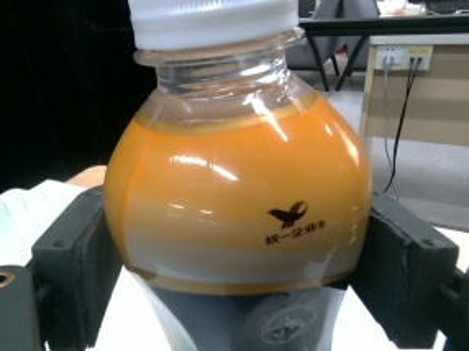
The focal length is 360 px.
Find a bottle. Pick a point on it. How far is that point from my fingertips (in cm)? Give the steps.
Where the fingertips would meet: pixel (237, 217), depth ≈ 11.2 cm
Bottle: pixel (236, 184), depth ≈ 6.4 cm
Forward = object depth - fingertip depth = 6.4 - 11.2 = -4.8 cm
Right of the fingertips ≈ -0.4 cm
Down from the fingertips ≈ -0.9 cm
Distance = sqrt(forward^2 + right^2 + down^2) = sqrt((-4.8)^2 + (-0.4)^2 + (-0.9)^2) = 4.9 cm
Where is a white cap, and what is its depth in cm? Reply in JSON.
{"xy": [174, 23], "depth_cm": 6.4}
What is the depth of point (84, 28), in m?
1.296
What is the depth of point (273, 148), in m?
0.065
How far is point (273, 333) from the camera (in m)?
0.078
